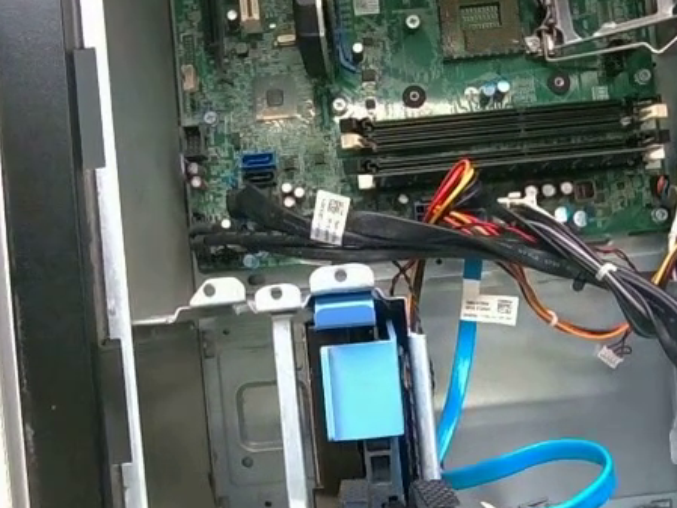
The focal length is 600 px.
Find the real distance, not the image one, between the surface at column 11, row 465 and the green motherboard seen at column 477, row 45.
=> about 33.3 cm
depth from camera for the green motherboard seen at column 477, row 45
=> about 31.0 cm
distance camera the surface at column 392, row 223
=> about 23.1 cm
